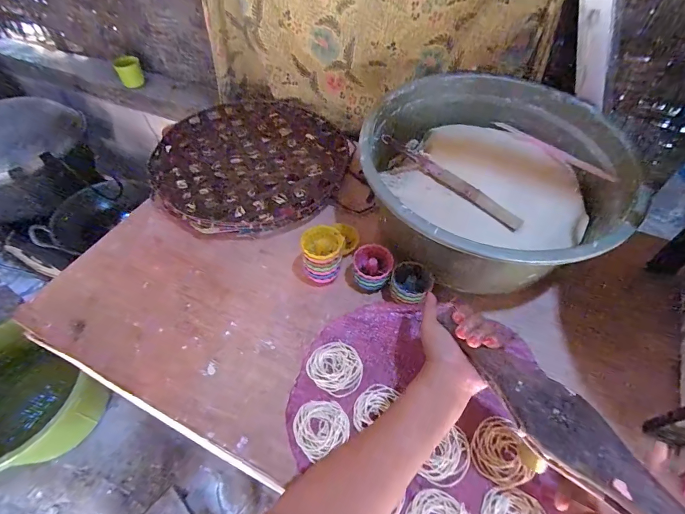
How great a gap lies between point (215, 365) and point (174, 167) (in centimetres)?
42.6

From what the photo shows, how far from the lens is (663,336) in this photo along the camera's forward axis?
1.786 feet

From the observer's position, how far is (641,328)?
56.5cm

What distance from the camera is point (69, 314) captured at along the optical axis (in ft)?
1.89

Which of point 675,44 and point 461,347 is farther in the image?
point 675,44

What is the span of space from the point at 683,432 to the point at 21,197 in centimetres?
164.1

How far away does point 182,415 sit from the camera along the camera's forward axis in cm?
48.1

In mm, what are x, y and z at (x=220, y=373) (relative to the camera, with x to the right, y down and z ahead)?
(-176, 168, 512)

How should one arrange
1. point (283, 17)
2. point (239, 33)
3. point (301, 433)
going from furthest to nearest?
point (239, 33) → point (283, 17) → point (301, 433)

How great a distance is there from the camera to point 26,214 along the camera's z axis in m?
1.21

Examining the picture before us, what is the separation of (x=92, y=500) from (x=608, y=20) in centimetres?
194.7

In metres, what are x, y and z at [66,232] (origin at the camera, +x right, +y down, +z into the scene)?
(-0.878, -0.079, 1.133)

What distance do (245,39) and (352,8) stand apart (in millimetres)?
328

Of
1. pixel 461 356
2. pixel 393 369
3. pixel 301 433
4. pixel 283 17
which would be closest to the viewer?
pixel 461 356

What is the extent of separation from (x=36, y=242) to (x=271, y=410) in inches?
39.61

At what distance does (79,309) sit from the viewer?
57.8 centimetres

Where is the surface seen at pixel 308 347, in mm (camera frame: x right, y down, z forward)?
(-51, 135, 530)

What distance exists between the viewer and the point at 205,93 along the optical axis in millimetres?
1230

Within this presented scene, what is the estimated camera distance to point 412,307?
1.848 ft

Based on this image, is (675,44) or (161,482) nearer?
(675,44)

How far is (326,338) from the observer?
0.54 m

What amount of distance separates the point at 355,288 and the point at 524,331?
0.27 metres

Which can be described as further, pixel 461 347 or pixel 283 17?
pixel 283 17
